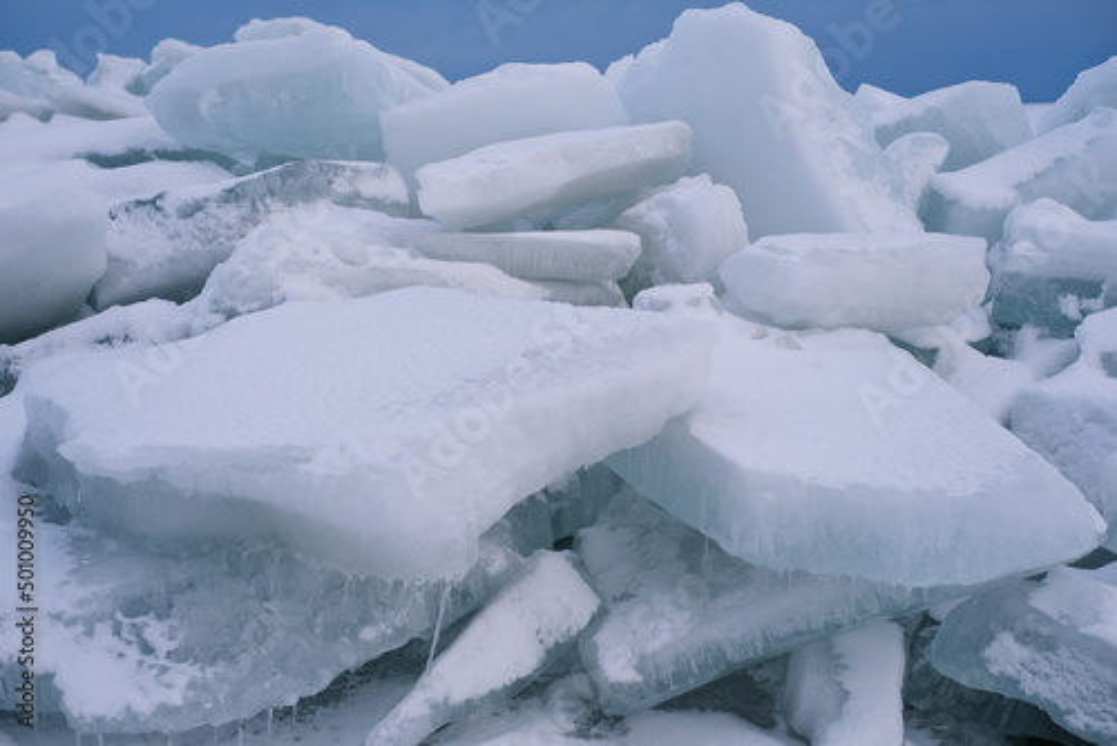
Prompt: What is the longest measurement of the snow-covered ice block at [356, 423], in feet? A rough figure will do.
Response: Best guess, 5 feet.

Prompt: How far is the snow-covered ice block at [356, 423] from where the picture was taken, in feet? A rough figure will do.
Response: Maybe 10 feet.

